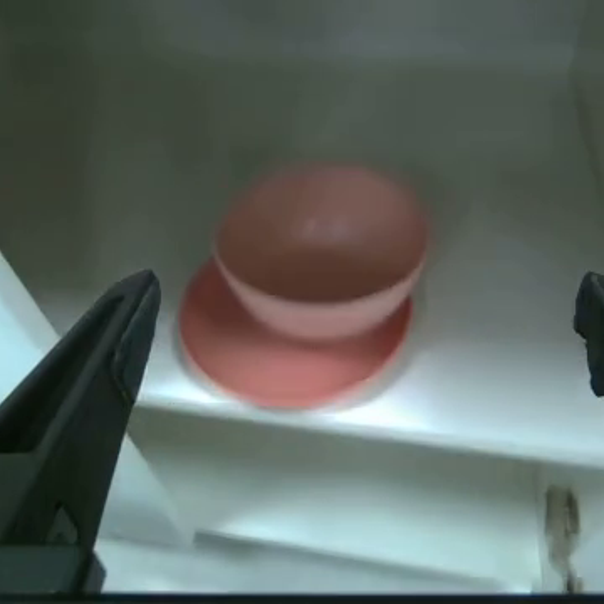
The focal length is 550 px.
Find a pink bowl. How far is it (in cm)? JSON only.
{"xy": [322, 235], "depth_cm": 42.4}
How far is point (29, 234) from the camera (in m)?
0.482
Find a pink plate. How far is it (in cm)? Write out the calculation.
Position in the image: (281, 371)
Opposite edges: (179, 323), (387, 362)
Size in the image = √((387 − 179)² + (362 − 323)²) = 212 px
Actual size ≈ 14.9 cm
Depth = focal length × actual size ÷ size in the image = 550 × 14.9 ÷ 212 = 38.7 cm
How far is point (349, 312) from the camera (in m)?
0.338
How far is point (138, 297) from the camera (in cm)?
11.5
